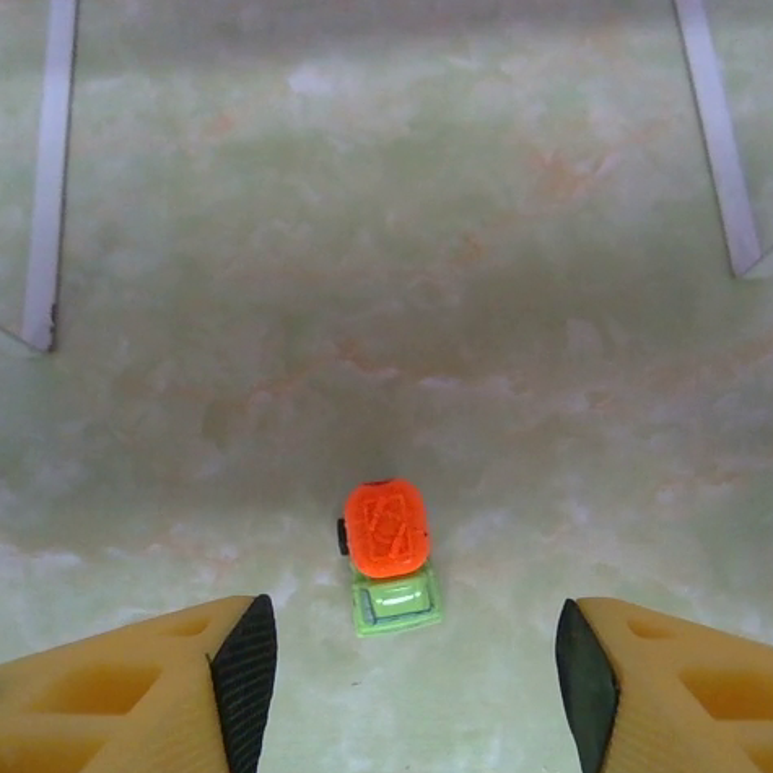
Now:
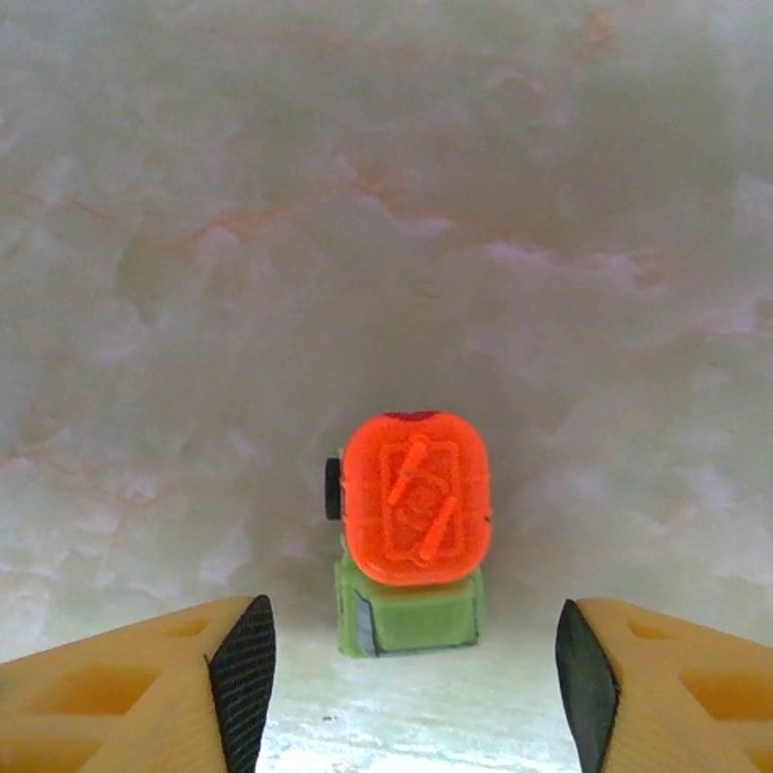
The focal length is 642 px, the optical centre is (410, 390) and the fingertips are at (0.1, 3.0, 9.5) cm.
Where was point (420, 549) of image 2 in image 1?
[389, 553]
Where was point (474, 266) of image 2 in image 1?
[414, 394]
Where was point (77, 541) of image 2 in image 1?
[192, 590]
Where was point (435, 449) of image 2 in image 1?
[392, 498]
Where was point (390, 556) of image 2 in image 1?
[374, 559]
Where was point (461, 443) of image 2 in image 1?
[406, 493]
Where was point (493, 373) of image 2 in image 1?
[433, 457]
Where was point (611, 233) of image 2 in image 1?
[494, 363]
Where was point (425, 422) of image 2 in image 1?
[386, 485]
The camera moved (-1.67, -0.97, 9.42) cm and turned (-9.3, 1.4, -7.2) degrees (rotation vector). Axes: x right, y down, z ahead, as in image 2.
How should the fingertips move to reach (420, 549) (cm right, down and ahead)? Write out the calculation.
In image 1: (389, 553)
Lens distortion: small
Corrected for the turn = (389, 553) rotated by (9.3, -1.4, 7.2) degrees = (361, 441)
Shift in y = 441 - 549 = -108 px
Pixels from centre = 441 - 390 = 51 px
Depth = (focal length · move down - pixels from centre · move ahead) / shift = (642 · (-0.97) - 51 · 9.42) / (-108) = (-622.74 - 480.42) / (-108) = -1103.16 / (-108) = 10.2 cm
Right of the camera = (x - centre x) · depth / focal length = (420 - 410) · 10.2 / 642 = 0.2 cm
Down from the camera = (y - centre y) · depth / focal length = (549 - 390) · 10.2 / 642 = 2.5 cm
Offset = (right, down, depth) - fingertips = (0.2, 2.5, 10.2) - (0.1, 3.0, 9.5) = (0.1, -0.5, 0.7) cm
Would the fingertips close on that exact spot? maybe
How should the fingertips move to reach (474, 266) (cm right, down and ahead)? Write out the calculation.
In image 1: (414, 394)
Lens distortion: small
Corrected for the turn = (414, 394) rotated by (9.3, -1.4, 7.2) degrees = (404, 289)
Shift in x = 404 - 474 = -70 px
Pixels from centre = 404 - 410 = -6 px
Depth = (focal length · move right - pixels from centre · move ahead) / shift = (642 · (-1.67) - (-6) · 9.42) / (-70) = (-1072.14 - (-56.52)) / (-70) = -1015.62 / (-70) = 14.5 cm
Right of the camera = (x - centre x) · depth / focal length = (474 - 410) · 14.5 / 642 = 1.4 cm
Down from the camera = (y - centre y) · depth / focal length = (266 - 390) · 14.5 / 642 = -2.8 cm
Offset = (right, down, depth) - fingertips = (1.4, -2.8, 14.5) - (0.1, 3.0, 9.5) = (1.3, -5.8, 5.0) cm
Would the fingertips close on that exact spot? no
